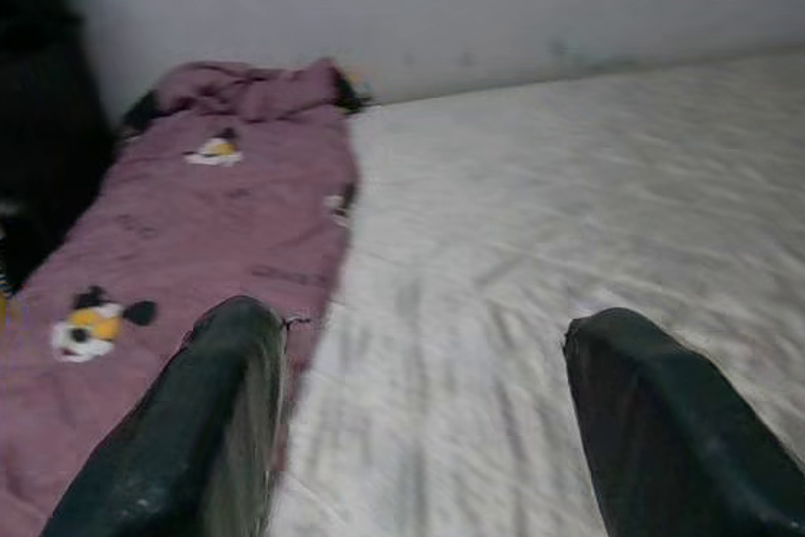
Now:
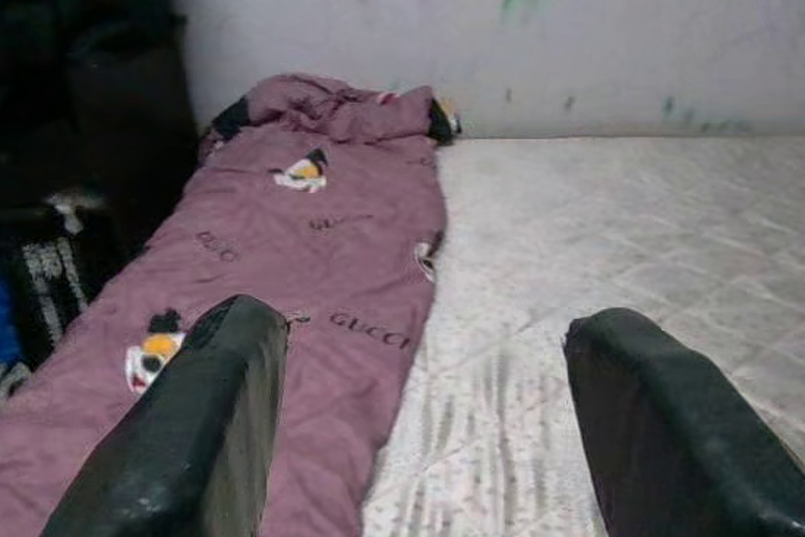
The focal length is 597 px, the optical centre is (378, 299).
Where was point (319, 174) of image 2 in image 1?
[233, 150]
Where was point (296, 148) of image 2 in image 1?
[208, 130]
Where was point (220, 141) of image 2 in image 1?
[134, 135]
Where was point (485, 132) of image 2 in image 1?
[391, 96]
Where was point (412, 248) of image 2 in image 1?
[323, 200]
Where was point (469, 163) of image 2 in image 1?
[378, 125]
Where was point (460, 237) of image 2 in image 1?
[372, 189]
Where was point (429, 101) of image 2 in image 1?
[330, 70]
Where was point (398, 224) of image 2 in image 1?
[311, 183]
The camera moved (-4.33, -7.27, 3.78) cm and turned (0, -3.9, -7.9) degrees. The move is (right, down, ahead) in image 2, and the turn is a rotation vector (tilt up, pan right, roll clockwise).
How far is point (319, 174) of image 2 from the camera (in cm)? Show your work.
In image 1: (233, 150)
Lens distortion: small
With the camera's turn undone = (233, 150) rotated by (0, 3.9, 7.9) degrees = (297, 136)
Parallax in y = 136 - 174 = -38 px
Pixels from centre = 136 - 299 = -163 px
Depth = (focal length * move down - pixels from centre * move ahead) / parallax = (597 * (-7.27) - (-163) * 3.78) / (-38) = (-4340.19 - (-616.14)) / (-38) = -3724.05 / (-38) = 98.0 cm
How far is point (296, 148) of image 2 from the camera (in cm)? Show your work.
In image 1: (208, 130)
Lens distortion: small
With the camera's turn undone = (208, 130) rotated by (0, 3.9, 7.9) degrees = (275, 114)
Parallax in y = 114 - 148 = -34 px
Pixels from centre = 114 - 299 = -185 px
Depth = (focal length * move down - pixels from centre * move ahead) / parallax = (597 * (-7.27) - (-185) * 3.78) / (-34) = (-4340.19 - (-699.3)) / (-34) = -3640.89 / (-34) = 107.1 cm
